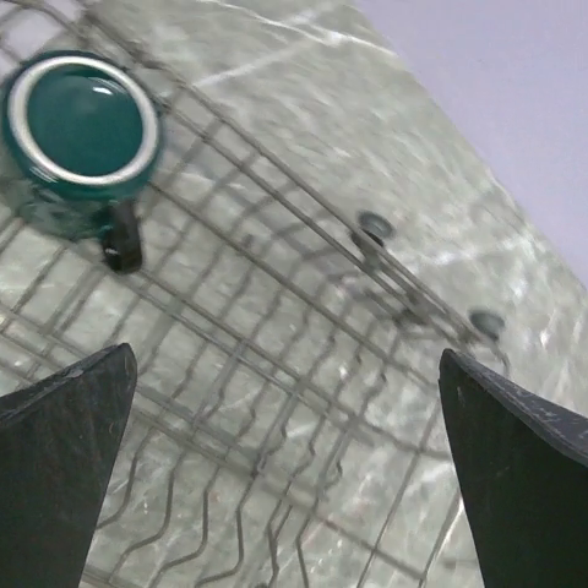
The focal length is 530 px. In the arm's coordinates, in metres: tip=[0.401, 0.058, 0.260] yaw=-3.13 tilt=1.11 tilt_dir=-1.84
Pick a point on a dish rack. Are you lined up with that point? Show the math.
Dish rack: at (284, 478)
Going straight down, the gripper lands at: (120, 367)
Gap right in the picture ≈ 0.128 m
Gap up in the picture ≈ -0.081 m
Picture right, in the arm's axes = (cos(yaw), sin(yaw)) = (cos(-3.13), sin(-3.13)) = (-1.000, -0.012)
Picture up, in the arm's axes = (-sin(yaw), cos(yaw)) = (0.012, -1.000)
Move = gap right × picture right + gap up × picture up = 0.128 × (-1.000, -0.012) + (-0.081) × (0.012, -1.000) = (-0.129, 0.079) m
Goal = tip + move = (0.401, 0.058) + (-0.129, 0.079) = (0.272, 0.137) m
Length of the move = √((-0.129)² + 0.079²) = 0.151 m
Lined up (within 0.02 m)? 0.151 ≥ 0.02, so no
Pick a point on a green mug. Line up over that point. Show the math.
Green mug: at (80, 121)
Going straight down, the gripper lands at: (120, 367)
Gap right in the picture ≈ -0.047 m
Gap up in the picture ≈ 0.124 m
Picture right, in the arm's axes = (cos(yaw), sin(yaw)) = (cos(-3.13), sin(-3.13)) = (-1.000, -0.012)
Picture up, in the arm's axes = (-sin(yaw), cos(yaw)) = (0.012, -1.000)
Move = gap right × picture right + gap up × picture up = -0.047 × (-1.000, -0.012) + 0.124 × (0.012, -1.000) = (0.048, -0.123) m
Goal = tip + move = (0.401, 0.058) + (0.048, -0.123) = (0.449, -0.065) m
Length of the move = √(0.048² + (-0.123)²) = 0.132 m
Lined up already (within 0.02 m)? 0.132 ≥ 0.02, so no
